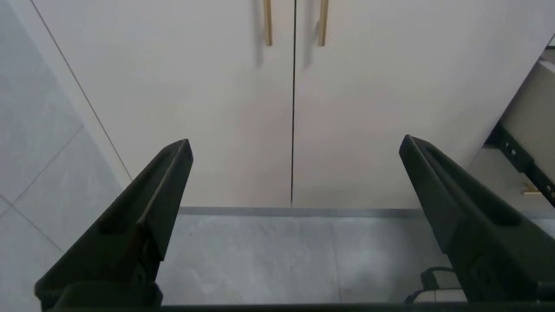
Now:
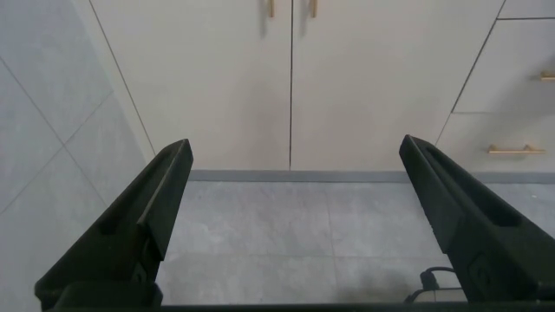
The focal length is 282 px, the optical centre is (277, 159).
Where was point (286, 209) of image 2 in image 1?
[287, 250]
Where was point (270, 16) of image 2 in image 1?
[268, 45]
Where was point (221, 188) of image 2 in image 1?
[214, 224]
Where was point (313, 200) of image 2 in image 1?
[318, 239]
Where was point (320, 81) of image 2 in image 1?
[328, 116]
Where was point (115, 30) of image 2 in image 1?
[78, 60]
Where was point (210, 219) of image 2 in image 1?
[201, 263]
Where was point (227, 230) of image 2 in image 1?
[220, 276]
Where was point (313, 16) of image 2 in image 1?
[321, 44]
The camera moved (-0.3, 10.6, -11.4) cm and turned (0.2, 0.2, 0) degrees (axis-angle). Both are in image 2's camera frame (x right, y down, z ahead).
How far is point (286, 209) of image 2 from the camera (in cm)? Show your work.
In image 1: (287, 250)
Lens distortion: small
Corrected for the turn = (287, 250) rotated by (-0.2, -0.2, 0) degrees = (286, 251)
Parallax in y = 251 − 209 = 42 px
Pixels from centre = 251 − 159 = 92 px
Depth = (focal length × move down − pixels from centre × move ahead) / parallax = (282 × 10.6 − 92 × (-11.4)) / 42 = (2989.2 − (-1048.8)) / 42 = 4038 / 42 = 96.1 cm
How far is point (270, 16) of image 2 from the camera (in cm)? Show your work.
In image 1: (268, 45)
Lens distortion: small
Corrected for the turn = (268, 45) rotated by (-0.2, -0.2, 0) degrees = (267, 46)
Parallax in y = 46 − 16 = 30 px
Pixels from centre = 46 − 159 = -113 px
Depth = (focal length × move down − pixels from centre × move ahead) / parallax = (282 × 10.6 − (-113) × (-11.4)) / 30 = (2989.2 − 1288.2) / 30 = 1701 / 30 = 56.7 cm
